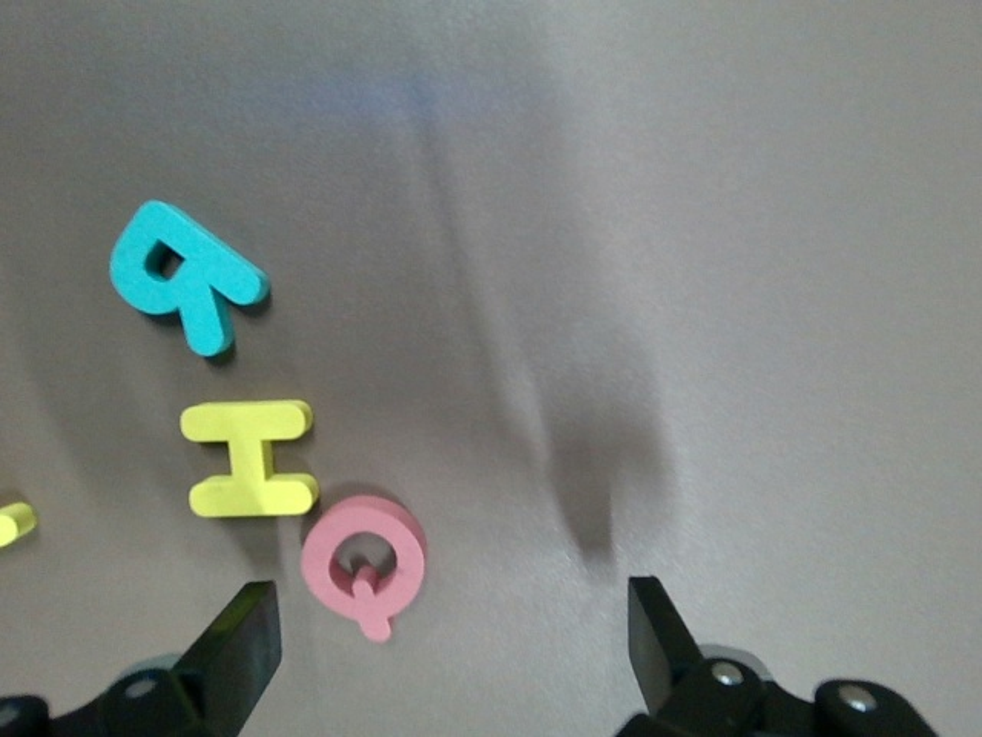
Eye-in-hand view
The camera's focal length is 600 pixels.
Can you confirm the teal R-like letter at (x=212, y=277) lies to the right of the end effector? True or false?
false
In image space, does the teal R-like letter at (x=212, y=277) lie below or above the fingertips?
above
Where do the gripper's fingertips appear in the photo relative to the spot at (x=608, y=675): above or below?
above
